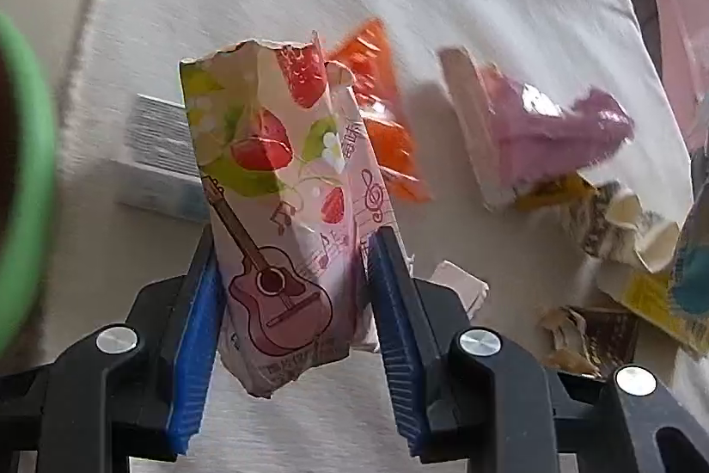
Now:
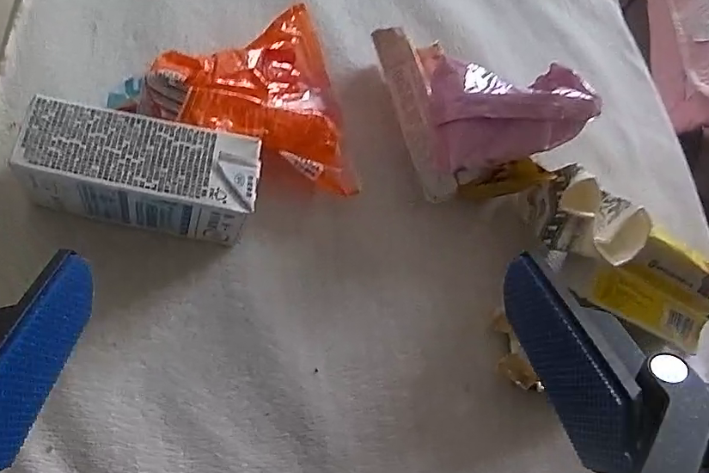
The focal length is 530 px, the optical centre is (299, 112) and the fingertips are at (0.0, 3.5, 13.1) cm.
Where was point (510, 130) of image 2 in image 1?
[564, 148]
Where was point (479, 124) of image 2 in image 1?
[538, 142]
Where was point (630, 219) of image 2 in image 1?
[663, 232]
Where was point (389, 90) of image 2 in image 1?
[453, 106]
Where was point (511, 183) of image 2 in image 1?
[558, 196]
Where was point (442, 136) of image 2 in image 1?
[504, 151]
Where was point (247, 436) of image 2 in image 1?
[330, 426]
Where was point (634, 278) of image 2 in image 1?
[658, 285]
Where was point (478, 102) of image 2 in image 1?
[537, 122]
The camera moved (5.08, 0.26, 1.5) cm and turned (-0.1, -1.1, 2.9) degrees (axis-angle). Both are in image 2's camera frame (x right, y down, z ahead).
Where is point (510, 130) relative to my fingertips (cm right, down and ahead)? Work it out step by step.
In image 1: (564, 148)
Lens distortion: too large to triangulate
Estimated depth ≈ 27.4 cm
Right of the camera ≈ 11.6 cm
Down from the camera ≈ 1.0 cm
From the fingertips = (right, down, depth) - fingertips = (11.6, 1.0, 27.4) - (0.0, 3.5, 13.1) = (11.6, -2.5, 14.3) cm
Between the fingers? no
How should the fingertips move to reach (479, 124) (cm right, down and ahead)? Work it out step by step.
In image 1: (538, 142)
Lens distortion: too large to triangulate
Estimated depth ≈ 27.3 cm
Right of the camera ≈ 9.6 cm
Down from the camera ≈ 0.6 cm
From the fingertips = (right, down, depth) - fingertips = (9.6, 0.6, 27.3) - (0.0, 3.5, 13.1) = (9.6, -2.9, 14.2) cm
Between the fingers? no
